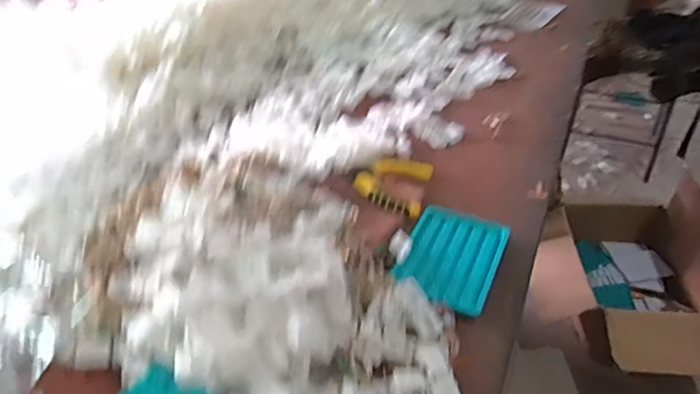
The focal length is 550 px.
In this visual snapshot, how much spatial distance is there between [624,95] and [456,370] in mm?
2076

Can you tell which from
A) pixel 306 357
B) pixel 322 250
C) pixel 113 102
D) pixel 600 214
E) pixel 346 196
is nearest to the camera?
pixel 306 357

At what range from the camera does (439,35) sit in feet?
3.406

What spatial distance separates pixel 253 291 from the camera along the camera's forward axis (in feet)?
1.491

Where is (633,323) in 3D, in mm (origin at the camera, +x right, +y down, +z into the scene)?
(600, 268, 1156)

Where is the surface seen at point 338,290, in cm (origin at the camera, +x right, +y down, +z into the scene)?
(-1.0, 8.1, 47.0)

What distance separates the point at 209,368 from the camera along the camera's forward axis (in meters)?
0.416

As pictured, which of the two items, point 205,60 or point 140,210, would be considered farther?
point 205,60

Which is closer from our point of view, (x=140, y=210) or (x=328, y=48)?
(x=140, y=210)

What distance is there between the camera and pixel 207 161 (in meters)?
0.603

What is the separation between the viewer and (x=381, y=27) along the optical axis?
1045mm

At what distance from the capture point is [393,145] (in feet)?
2.465

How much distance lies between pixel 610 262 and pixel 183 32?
4.091 ft

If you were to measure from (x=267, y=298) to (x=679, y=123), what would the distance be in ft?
7.475

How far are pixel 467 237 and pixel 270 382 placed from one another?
0.270m

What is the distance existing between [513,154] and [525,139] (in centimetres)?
3.5

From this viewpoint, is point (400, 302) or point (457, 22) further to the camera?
point (457, 22)

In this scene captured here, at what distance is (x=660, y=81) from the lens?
171.0 cm

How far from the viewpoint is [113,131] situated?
0.752 m

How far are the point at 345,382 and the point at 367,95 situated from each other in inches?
22.35

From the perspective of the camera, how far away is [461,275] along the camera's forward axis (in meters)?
0.546

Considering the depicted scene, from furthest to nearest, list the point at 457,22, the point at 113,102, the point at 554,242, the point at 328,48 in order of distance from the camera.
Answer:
the point at 554,242 > the point at 457,22 > the point at 328,48 > the point at 113,102

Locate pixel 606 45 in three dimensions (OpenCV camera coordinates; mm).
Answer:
(833, -494, 1778)
